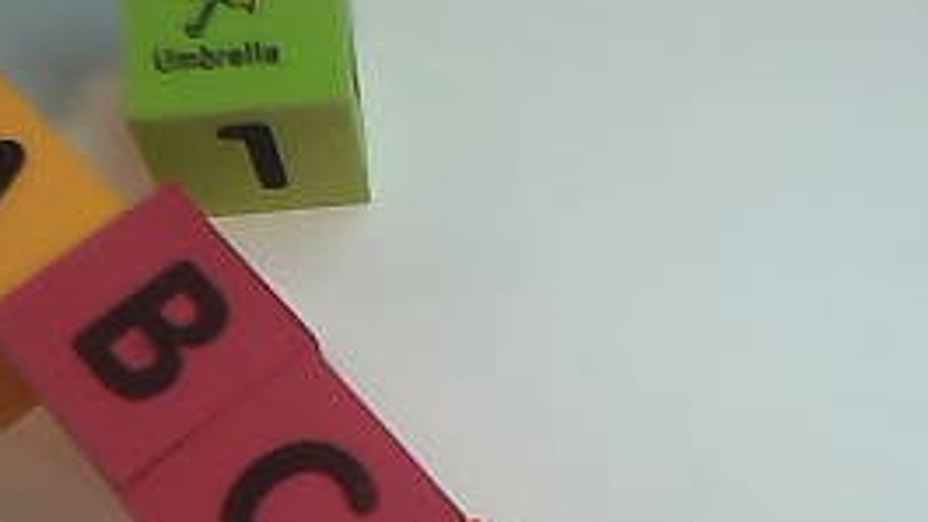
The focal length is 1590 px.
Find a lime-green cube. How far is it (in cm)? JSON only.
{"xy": [239, 8], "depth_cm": 36.9}
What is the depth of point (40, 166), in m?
0.350
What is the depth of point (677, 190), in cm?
41.1
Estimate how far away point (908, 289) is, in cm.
40.1
